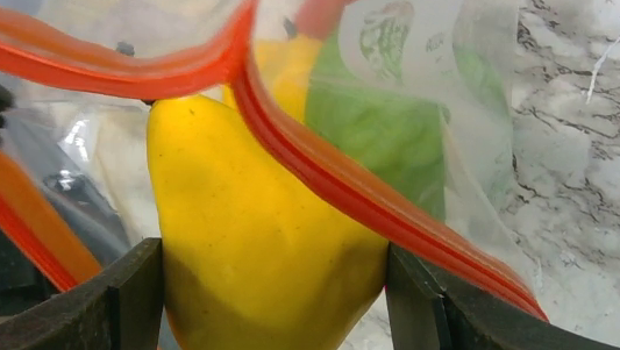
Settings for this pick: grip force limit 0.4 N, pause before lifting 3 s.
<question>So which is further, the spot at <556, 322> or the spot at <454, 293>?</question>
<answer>spot at <556, 322></answer>
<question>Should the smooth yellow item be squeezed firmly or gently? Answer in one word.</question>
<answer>Gently</answer>
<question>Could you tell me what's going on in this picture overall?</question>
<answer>A gripper with dark fingers is holding a smooth yellow item beside a clear plastic bag with orange-red strips. Green and yellow shapes show through the plastic, and a white and grey marble-patterned surface is visible on the right.</answer>
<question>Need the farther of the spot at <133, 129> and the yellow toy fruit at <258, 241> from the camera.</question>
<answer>spot at <133, 129></answer>
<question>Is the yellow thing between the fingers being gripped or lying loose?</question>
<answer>It is being gripped between the two dark fingers.</answer>
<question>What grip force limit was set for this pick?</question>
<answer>0.4 N</answer>
